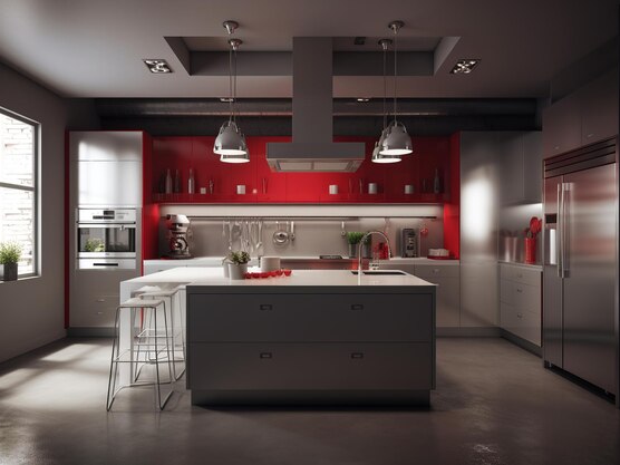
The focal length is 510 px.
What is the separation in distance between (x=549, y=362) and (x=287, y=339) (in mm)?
2731

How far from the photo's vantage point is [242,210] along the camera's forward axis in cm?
704

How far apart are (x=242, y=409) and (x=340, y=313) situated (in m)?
0.98

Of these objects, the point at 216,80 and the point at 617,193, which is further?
the point at 216,80

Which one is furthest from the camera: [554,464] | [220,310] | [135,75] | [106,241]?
[106,241]

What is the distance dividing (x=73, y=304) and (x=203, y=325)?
3.27 meters

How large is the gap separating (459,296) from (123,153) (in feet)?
14.7

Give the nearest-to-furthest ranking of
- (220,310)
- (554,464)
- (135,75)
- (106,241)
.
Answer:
(554,464) → (220,310) → (135,75) → (106,241)

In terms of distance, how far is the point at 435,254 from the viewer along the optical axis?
21.7 ft

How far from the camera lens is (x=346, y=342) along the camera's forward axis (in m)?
3.65

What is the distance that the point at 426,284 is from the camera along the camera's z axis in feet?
12.2

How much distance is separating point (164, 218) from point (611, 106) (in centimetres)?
532

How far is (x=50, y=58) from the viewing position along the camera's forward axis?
465 cm

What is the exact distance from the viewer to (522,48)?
448 centimetres

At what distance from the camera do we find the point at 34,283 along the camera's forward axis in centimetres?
539

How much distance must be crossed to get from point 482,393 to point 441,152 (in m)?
3.64

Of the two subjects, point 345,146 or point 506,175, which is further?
point 506,175

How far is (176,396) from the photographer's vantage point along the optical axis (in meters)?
3.91

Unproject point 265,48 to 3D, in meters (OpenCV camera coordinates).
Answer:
(-0.43, -1.78, 4.89)

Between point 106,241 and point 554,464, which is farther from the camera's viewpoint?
point 106,241

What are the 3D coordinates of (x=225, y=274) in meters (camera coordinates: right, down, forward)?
(-0.69, 0.35, 4.12)

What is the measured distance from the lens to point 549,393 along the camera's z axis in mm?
4108

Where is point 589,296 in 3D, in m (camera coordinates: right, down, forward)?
(2.23, 0.51, 4.12)
